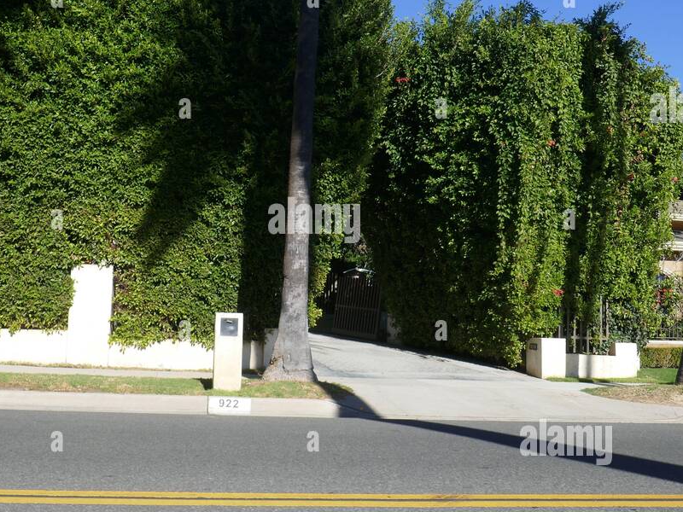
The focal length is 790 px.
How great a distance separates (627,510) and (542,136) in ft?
36.8

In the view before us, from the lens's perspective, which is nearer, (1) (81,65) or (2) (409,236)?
(1) (81,65)

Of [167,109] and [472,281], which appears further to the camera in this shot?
[472,281]

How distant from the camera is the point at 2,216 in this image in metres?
13.8

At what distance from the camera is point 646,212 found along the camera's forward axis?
1664 cm

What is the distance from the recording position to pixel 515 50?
16.0 metres

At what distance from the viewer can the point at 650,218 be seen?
1669cm

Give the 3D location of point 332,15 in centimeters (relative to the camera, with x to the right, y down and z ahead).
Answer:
(-17, -433, 1423)

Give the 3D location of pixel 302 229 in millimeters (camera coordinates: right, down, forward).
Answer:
(-627, -417, 12637)

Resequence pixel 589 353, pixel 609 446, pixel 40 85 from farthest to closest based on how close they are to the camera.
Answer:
pixel 589 353 → pixel 40 85 → pixel 609 446

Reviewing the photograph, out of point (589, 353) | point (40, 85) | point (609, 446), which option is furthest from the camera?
point (589, 353)

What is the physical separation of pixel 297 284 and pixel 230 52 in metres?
4.67

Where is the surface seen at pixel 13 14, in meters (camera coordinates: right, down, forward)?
(-5.86, -4.30, 13.91)

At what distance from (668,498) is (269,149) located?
32.1 feet

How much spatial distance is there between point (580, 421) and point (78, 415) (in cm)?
659

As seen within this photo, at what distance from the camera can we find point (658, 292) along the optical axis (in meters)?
18.1

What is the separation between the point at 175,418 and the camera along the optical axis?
9.53 metres

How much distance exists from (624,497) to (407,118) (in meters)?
12.7

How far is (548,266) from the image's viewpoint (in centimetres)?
1576

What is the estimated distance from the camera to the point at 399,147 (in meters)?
17.7

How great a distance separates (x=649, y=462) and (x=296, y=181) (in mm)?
6986

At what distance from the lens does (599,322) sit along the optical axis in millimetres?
16280

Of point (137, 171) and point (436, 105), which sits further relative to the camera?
point (436, 105)
